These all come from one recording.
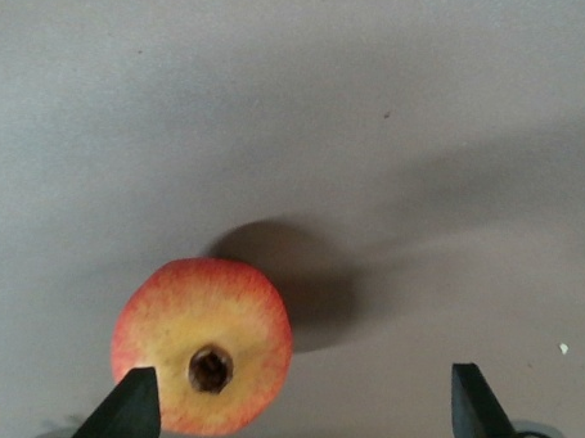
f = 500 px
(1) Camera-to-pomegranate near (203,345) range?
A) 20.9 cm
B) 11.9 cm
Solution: A
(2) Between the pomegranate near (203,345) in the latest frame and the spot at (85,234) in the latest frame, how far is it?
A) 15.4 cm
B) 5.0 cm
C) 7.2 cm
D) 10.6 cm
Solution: D
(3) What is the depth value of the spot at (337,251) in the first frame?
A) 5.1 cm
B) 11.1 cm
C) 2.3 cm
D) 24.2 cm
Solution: D
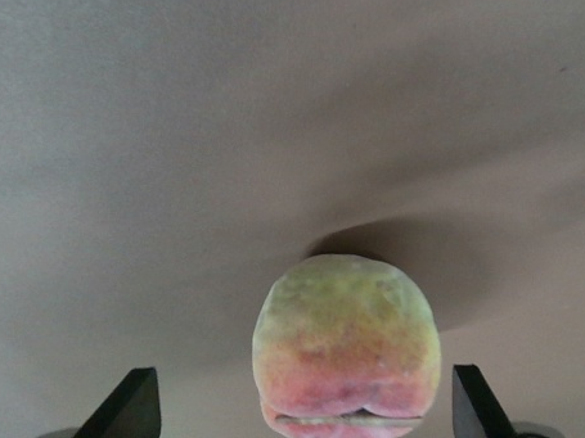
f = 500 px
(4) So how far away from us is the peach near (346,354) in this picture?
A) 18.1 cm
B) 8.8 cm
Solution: A
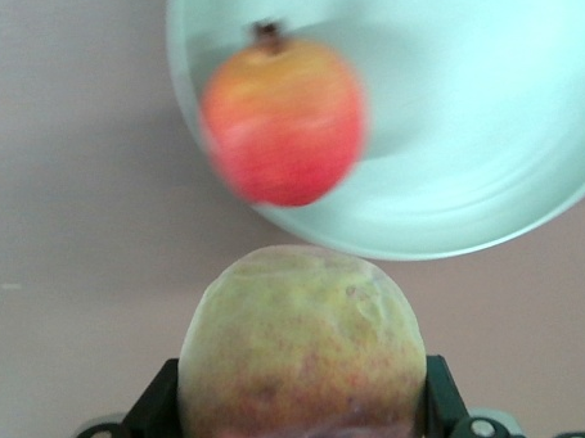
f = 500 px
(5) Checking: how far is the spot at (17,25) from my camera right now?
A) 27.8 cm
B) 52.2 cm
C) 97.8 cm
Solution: A
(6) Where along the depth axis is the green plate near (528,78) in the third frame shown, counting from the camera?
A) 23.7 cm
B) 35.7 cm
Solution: A
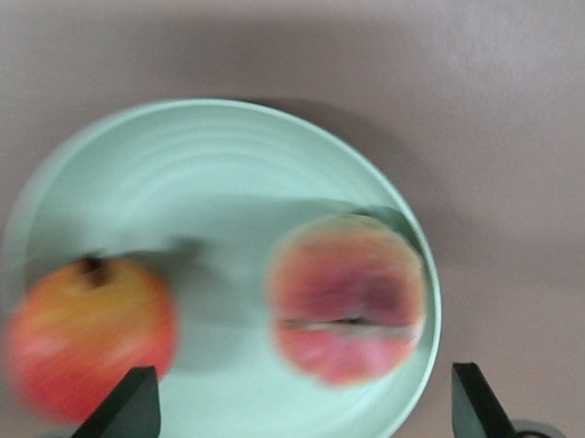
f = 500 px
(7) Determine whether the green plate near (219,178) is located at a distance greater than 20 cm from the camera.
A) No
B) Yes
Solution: B
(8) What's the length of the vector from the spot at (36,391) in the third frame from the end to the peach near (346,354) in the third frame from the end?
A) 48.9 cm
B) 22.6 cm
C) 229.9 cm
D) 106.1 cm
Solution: B
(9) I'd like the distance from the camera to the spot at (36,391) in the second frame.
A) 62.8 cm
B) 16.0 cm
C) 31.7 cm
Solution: C
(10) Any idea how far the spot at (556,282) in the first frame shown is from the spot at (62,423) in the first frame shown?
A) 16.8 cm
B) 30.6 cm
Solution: B
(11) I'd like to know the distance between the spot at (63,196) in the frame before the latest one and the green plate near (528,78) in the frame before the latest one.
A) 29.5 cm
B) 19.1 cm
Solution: A
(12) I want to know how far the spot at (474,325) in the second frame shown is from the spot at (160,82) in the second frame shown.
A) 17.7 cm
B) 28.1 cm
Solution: A
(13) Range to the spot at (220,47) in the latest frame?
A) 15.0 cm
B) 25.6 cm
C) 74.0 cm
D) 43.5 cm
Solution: B
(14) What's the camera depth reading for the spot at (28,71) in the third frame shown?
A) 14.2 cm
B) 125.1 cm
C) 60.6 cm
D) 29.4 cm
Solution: D
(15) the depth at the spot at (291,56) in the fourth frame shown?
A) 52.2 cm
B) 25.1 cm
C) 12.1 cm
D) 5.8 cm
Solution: B
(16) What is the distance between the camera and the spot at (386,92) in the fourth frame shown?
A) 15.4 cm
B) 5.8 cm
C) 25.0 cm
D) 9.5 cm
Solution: C
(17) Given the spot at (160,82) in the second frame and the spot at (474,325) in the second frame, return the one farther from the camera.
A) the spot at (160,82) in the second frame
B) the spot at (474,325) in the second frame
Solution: B
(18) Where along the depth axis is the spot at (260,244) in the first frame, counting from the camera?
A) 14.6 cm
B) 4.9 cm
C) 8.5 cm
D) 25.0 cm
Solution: D
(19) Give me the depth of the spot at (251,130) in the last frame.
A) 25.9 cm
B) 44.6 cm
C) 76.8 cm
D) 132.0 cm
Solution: A
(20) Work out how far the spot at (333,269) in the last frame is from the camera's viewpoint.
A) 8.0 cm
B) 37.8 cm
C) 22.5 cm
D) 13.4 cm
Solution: C
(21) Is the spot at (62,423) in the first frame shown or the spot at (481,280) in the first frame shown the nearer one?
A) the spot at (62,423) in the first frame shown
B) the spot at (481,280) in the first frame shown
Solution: B
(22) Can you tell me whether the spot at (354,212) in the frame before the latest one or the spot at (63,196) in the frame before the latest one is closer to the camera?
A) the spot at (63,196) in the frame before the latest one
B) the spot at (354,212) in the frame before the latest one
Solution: B
